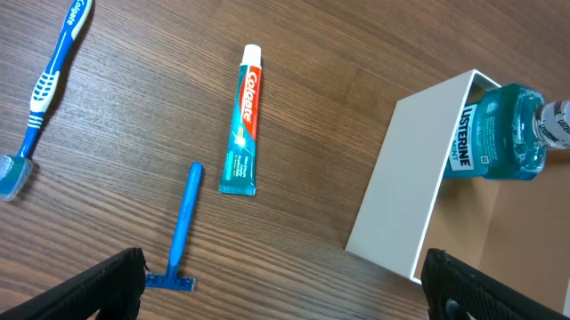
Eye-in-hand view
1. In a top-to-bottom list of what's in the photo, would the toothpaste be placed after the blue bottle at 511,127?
Yes.
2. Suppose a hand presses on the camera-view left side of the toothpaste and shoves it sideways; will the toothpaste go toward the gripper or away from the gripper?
Toward the gripper.
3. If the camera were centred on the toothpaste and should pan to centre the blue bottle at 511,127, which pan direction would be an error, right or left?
Left.
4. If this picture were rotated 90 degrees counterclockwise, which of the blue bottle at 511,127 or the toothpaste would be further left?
The blue bottle.
